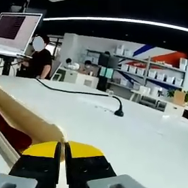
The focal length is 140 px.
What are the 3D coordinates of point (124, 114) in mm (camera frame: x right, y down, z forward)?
(126, 86, 579)

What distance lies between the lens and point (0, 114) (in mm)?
207

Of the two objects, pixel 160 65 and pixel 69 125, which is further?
pixel 160 65

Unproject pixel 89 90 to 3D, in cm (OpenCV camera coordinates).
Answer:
(-3.0, -2.1, 99.2)

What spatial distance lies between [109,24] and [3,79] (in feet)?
16.876

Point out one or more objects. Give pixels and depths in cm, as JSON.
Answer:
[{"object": "laptop", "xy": [14, 29], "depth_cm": 63.8}]

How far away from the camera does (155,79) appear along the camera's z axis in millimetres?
4646

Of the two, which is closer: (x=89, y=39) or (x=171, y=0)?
(x=171, y=0)

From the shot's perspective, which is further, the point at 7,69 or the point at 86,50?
the point at 86,50

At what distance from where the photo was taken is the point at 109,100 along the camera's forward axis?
847 millimetres

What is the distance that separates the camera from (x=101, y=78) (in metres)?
4.327

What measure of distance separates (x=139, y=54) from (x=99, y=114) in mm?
5255

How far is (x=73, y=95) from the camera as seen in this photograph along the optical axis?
68.3cm

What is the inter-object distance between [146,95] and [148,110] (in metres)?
2.267

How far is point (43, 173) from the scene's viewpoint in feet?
0.213

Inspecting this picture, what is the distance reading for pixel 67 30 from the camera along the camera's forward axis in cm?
583.3

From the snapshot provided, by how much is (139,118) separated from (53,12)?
5.092m

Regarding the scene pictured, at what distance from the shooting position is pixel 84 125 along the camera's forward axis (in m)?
0.345
